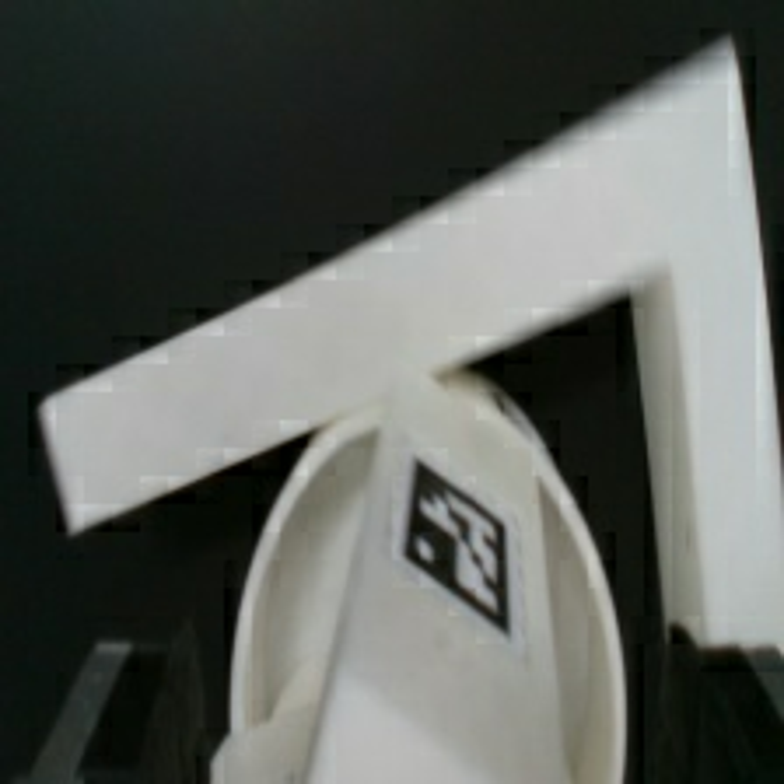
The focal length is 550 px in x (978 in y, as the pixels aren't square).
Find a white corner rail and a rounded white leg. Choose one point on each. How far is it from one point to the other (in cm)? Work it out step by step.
White corner rail: at (421, 299), depth ≈ 13.2 cm
Rounded white leg: at (414, 596), depth ≈ 8.7 cm
Gap in the image plane ≈ 3.1 cm
Depth gap = 13.2 - 8.7 = 4.5 cm
Distance = sqrt(gap in the image plane^2 + depth gap^2) = sqrt(3.1^2 + 4.5^2) = 5.5 cm
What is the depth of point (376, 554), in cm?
8.9
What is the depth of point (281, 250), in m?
0.163
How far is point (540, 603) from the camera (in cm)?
10.2
